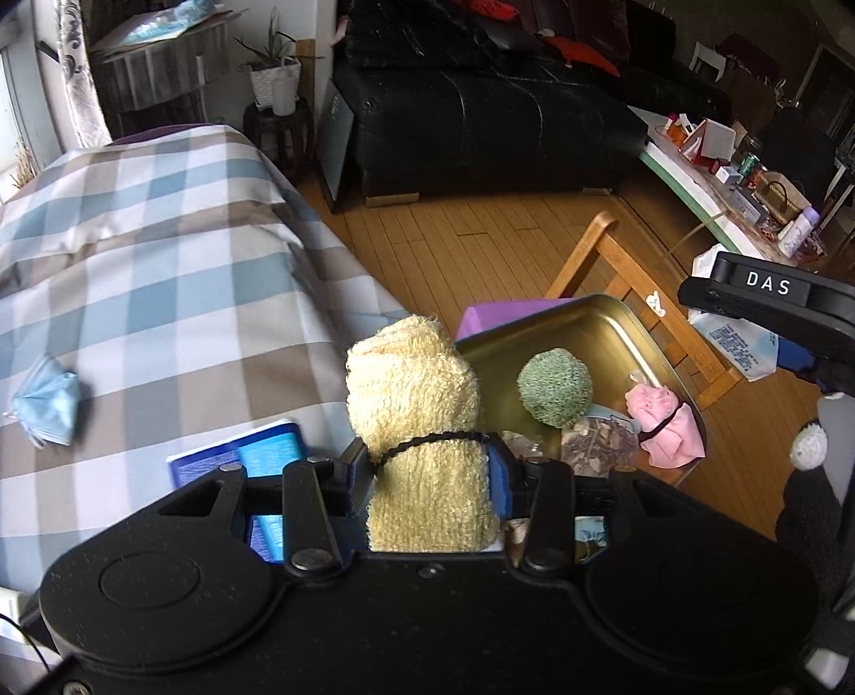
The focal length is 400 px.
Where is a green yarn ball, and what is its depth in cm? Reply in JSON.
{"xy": [556, 388], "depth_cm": 29.7}
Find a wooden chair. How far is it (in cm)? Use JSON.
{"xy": [599, 252], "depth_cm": 40.0}
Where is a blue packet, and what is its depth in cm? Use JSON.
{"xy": [251, 455], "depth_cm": 22.3}
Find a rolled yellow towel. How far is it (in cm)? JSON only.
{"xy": [422, 428], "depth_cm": 12.6}
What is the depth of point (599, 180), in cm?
123.2
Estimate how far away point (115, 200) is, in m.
0.412
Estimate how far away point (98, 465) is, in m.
0.240
